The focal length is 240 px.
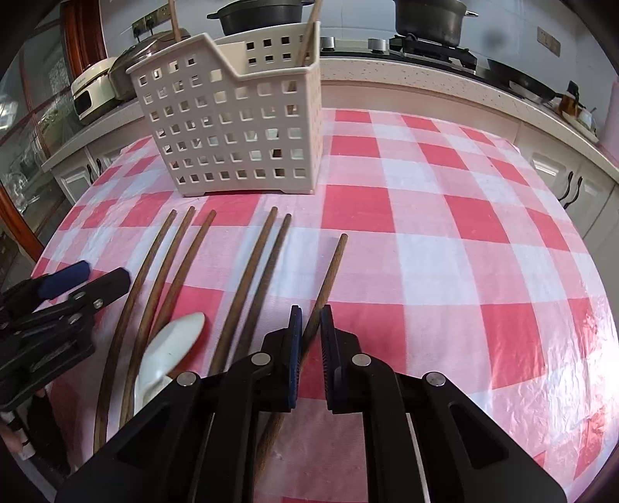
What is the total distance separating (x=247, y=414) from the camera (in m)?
0.052

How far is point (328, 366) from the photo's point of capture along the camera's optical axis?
74 mm

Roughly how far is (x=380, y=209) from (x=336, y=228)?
4.2cm

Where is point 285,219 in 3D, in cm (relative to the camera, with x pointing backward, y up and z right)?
(-18.0, 2.7, -1.9)

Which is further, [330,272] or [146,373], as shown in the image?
[330,272]

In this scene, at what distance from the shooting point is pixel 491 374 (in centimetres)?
9.7

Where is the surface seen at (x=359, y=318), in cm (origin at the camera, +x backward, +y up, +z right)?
(-13.0, -3.5, 2.8)

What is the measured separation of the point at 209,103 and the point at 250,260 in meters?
0.121

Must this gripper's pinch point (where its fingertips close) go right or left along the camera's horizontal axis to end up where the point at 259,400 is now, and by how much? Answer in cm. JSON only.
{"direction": "left", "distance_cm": 1.7}

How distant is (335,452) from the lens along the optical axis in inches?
3.39

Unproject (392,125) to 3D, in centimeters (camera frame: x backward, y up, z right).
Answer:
(-30.4, 19.5, 12.2)

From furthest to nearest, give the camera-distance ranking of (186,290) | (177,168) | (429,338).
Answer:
(177,168)
(186,290)
(429,338)

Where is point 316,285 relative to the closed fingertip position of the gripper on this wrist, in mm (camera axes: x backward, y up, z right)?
(-17, 19, 2)

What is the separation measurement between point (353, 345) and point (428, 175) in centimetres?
20.5

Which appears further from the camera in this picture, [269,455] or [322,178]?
[322,178]

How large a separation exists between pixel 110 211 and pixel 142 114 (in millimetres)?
295

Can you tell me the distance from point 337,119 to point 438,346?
331 mm

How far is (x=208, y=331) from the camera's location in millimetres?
129

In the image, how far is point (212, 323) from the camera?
133 millimetres

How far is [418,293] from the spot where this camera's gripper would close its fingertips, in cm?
6.7

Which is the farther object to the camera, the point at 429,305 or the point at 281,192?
the point at 281,192

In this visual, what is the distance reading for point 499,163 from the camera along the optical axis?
0.791ft

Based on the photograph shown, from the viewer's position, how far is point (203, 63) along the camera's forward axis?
0.110m

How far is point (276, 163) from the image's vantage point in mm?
178

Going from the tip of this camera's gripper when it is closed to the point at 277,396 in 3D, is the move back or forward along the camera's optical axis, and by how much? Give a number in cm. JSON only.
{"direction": "back", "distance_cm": 6.5}

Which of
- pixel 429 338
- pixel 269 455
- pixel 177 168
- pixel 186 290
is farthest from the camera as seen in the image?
pixel 177 168

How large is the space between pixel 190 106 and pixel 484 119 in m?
0.470
